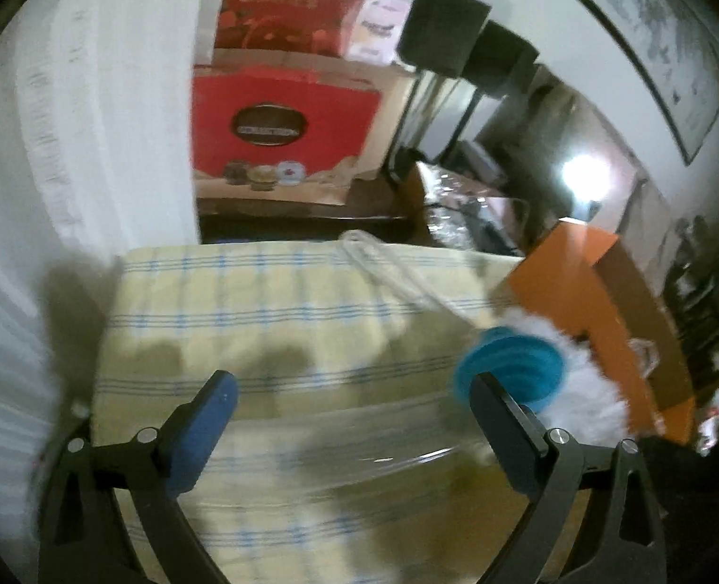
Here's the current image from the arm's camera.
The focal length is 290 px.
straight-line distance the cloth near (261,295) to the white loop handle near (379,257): 103 mm
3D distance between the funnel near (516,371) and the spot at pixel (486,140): 1051 mm
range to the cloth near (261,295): 194 mm
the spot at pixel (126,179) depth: 184 mm
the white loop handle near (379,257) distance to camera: 244 mm
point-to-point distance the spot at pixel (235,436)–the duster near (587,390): 226 mm
